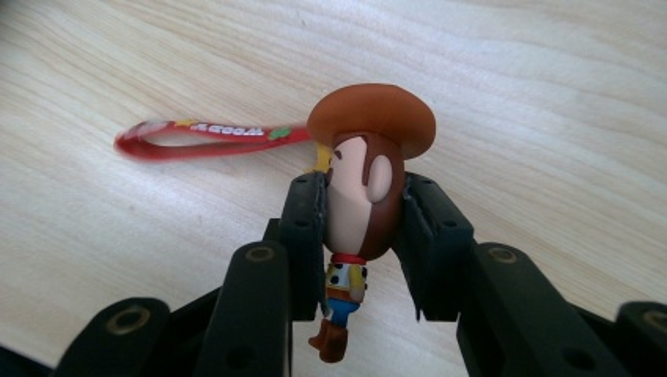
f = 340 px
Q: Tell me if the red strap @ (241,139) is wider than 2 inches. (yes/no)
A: No.
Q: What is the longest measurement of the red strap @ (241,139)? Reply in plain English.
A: A ruler laid along the red strap @ (241,139) would read about 4 inches.
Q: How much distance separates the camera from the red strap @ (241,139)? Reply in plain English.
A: The red strap @ (241,139) appears at a camera distance of 7 inches.
